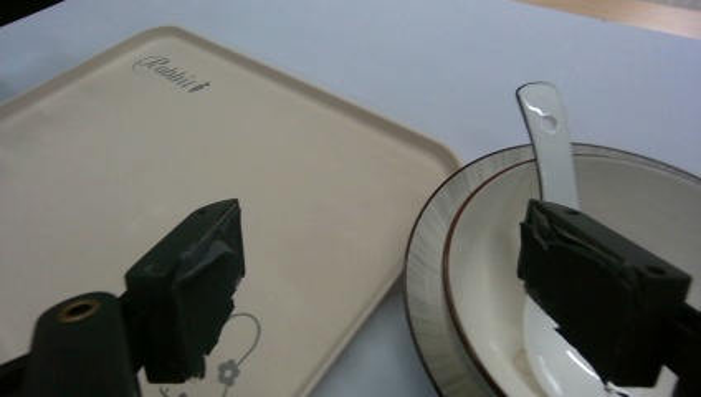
Prompt: Find the distance between the surface at x=197, y=128 and the surface at x=657, y=19. Answer in cm. Answer in a sentence.
Response: The surface at x=197, y=128 and the surface at x=657, y=19 sit about 46.2 cm from each other.

Prompt: I need to know: is the surface at x=318, y=161 nearer the camera than the surface at x=397, y=344 is? Write 1 for yes and 0 for no.
Response: 0

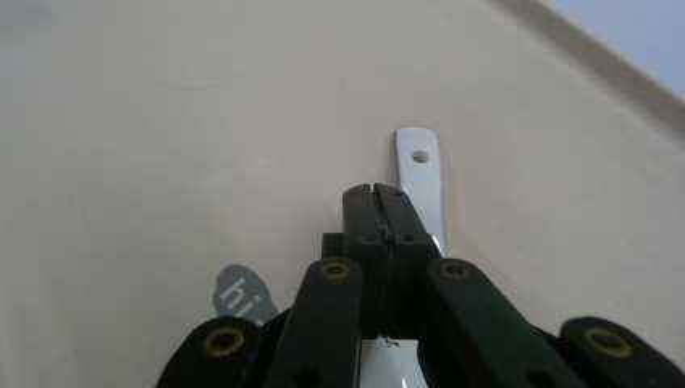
Prompt: Find the distance between the surface at x=299, y=259 and the surface at x=666, y=350. Answer in cm. Answer in a sentence.
Response: The surface at x=299, y=259 and the surface at x=666, y=350 sit about 12.2 cm from each other.

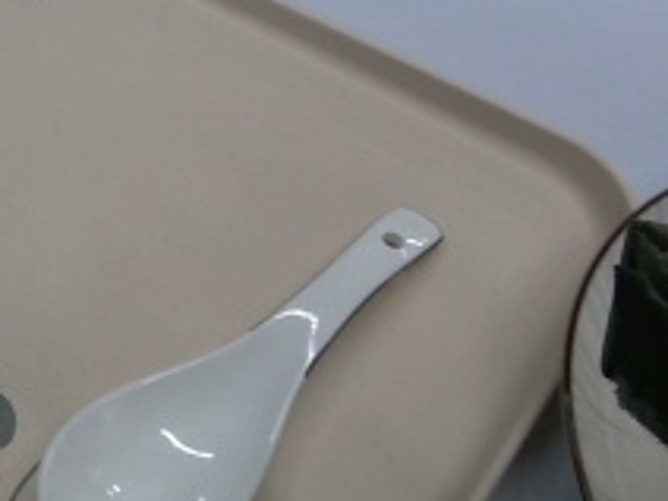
Prompt: Find the distance between the surface at x=341, y=178 and the surface at x=269, y=253. Answer in cm. Answer in a sentence.
Response: The surface at x=341, y=178 and the surface at x=269, y=253 sit about 3.9 cm from each other.

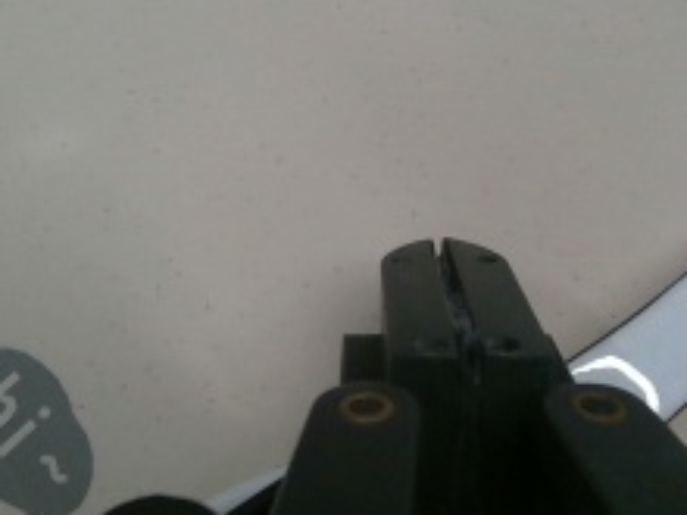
Prompt: Find the distance between the surface at x=451, y=145 and the surface at x=373, y=479. Answer in cm. Answer in a sentence.
Response: The surface at x=451, y=145 and the surface at x=373, y=479 sit about 8.7 cm from each other.

